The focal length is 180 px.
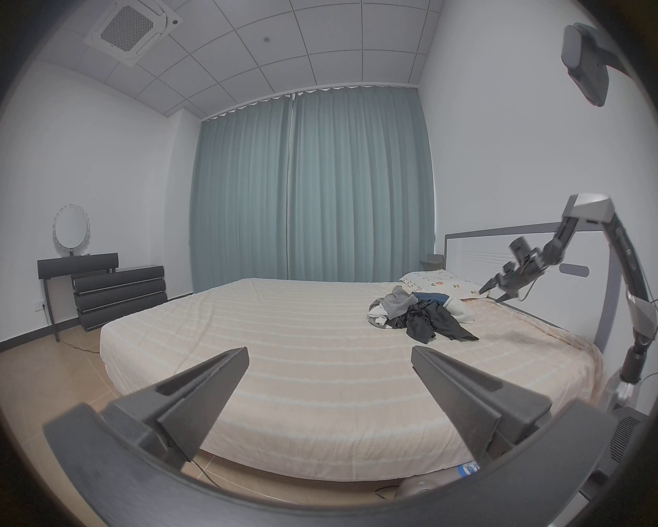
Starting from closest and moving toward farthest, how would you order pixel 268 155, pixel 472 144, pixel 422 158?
pixel 472 144
pixel 422 158
pixel 268 155

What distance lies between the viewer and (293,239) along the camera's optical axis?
2049 millimetres

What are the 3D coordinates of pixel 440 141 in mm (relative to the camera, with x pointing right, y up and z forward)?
(1162, 1264, 1435)

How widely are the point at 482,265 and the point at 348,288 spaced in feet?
3.34

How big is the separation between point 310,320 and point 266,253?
1.54 metres

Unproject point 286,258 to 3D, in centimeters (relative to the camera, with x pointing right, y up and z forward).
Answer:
(-50.1, 6.1, 207.2)

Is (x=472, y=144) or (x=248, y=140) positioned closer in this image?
(x=472, y=144)

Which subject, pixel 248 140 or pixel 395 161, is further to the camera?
pixel 248 140

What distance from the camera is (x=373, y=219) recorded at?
189.8cm

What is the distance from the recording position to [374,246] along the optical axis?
75.76 inches

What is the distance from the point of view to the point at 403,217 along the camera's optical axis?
185.7 cm

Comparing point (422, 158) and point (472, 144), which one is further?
point (422, 158)

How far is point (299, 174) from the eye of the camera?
1.97 metres

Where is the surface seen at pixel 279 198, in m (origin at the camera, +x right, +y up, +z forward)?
(-0.592, 0.780, 2.026)

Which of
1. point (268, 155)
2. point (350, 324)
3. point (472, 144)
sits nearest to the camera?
point (350, 324)

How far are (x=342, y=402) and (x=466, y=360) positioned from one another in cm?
39.1

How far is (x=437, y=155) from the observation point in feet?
5.08

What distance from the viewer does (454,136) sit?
116.0 cm

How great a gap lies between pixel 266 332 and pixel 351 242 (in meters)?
1.48

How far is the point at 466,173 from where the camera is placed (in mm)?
1106

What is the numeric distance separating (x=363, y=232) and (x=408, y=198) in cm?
64.9

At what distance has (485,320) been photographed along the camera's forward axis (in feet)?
2.09

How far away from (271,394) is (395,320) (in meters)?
0.53
